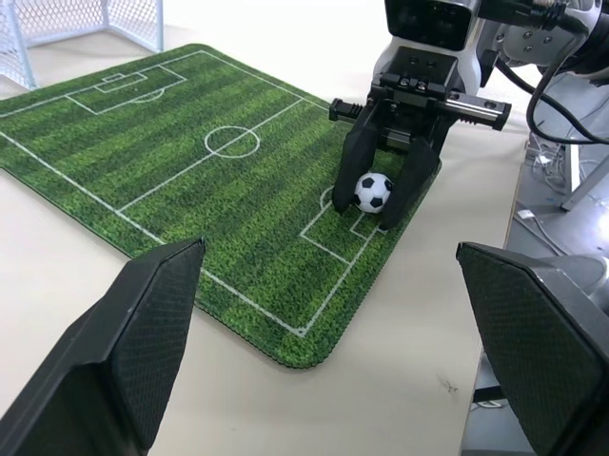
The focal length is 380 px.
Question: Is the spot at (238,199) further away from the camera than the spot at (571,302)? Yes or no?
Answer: yes

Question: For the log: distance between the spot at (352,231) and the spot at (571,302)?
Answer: about 137 millimeters

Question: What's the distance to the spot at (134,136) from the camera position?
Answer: about 231 millimeters

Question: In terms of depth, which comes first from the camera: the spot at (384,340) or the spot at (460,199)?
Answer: the spot at (384,340)

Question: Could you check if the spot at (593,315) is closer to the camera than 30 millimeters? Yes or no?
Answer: no

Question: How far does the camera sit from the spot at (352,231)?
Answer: about 200 millimeters

